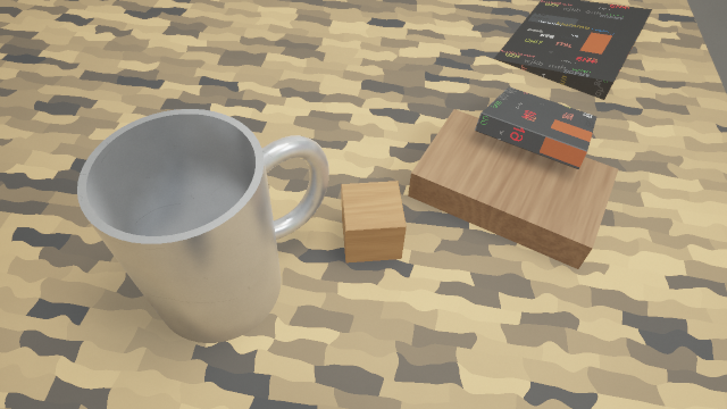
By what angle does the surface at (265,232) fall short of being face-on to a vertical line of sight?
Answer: About 88°
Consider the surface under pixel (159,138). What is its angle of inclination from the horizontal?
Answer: About 89°
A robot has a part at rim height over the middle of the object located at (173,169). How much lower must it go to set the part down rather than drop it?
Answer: About 0.088 metres
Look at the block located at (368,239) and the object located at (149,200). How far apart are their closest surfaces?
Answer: About 0.010 metres
